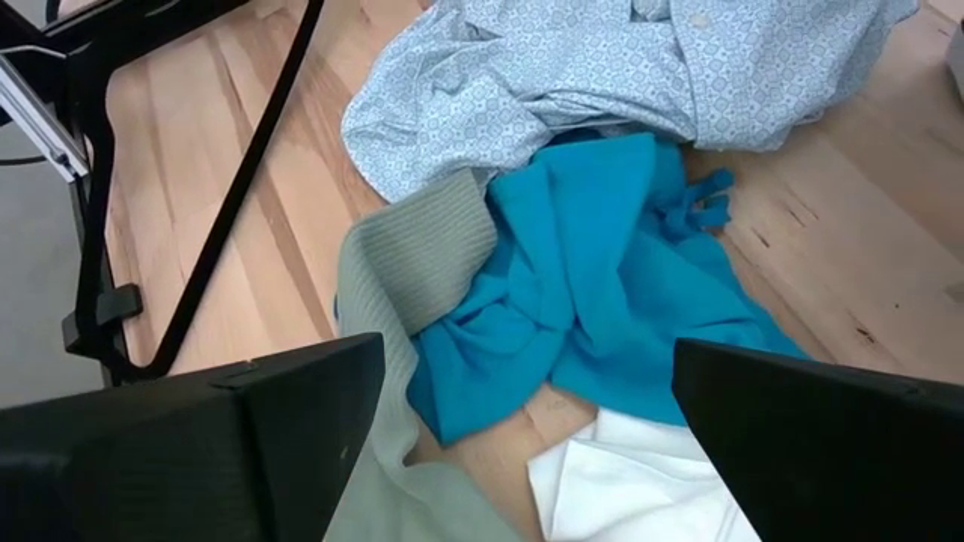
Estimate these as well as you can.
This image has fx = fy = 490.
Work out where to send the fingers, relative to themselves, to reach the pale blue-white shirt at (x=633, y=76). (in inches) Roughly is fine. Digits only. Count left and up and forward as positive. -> -2, 2, 5
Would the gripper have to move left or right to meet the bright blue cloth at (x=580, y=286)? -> right
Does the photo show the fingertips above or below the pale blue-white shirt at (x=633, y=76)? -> below
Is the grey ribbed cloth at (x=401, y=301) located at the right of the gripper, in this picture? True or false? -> false
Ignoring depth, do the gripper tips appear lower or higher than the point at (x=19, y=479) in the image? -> higher
